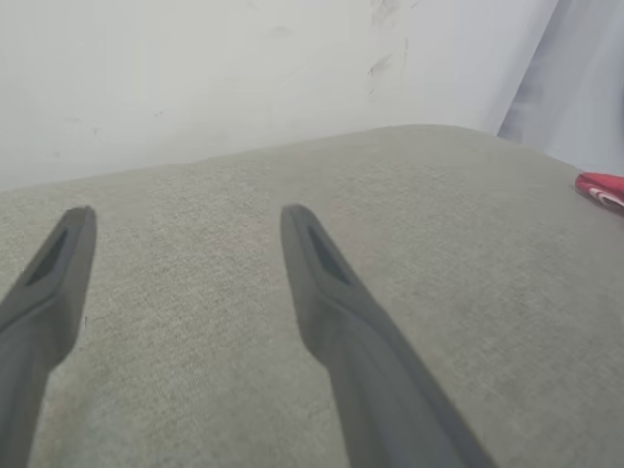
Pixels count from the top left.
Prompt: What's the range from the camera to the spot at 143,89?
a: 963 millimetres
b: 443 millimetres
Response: b

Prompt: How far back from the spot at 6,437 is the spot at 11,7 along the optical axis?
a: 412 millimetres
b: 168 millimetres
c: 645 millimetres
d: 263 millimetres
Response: d

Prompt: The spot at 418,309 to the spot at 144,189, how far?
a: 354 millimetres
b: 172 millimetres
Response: b

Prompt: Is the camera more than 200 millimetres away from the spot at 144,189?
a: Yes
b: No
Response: a

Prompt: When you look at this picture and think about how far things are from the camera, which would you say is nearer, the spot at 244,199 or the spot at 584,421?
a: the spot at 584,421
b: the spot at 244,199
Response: a

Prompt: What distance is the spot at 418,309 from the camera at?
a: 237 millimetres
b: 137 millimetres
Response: a

